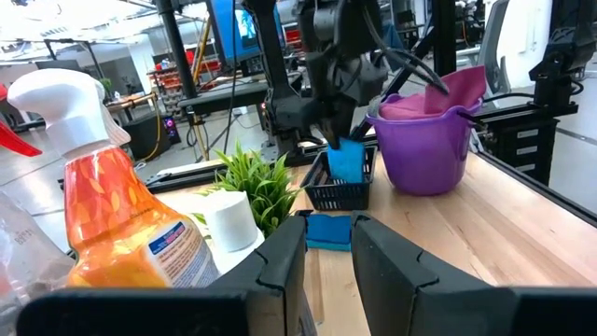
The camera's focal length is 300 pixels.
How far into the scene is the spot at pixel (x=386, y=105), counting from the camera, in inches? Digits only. 20
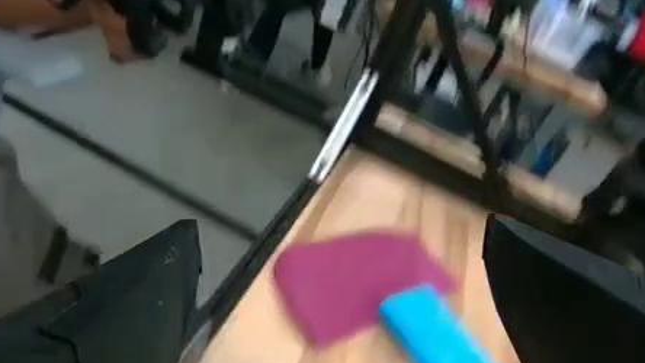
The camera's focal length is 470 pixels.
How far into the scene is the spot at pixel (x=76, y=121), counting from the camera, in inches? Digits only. 73
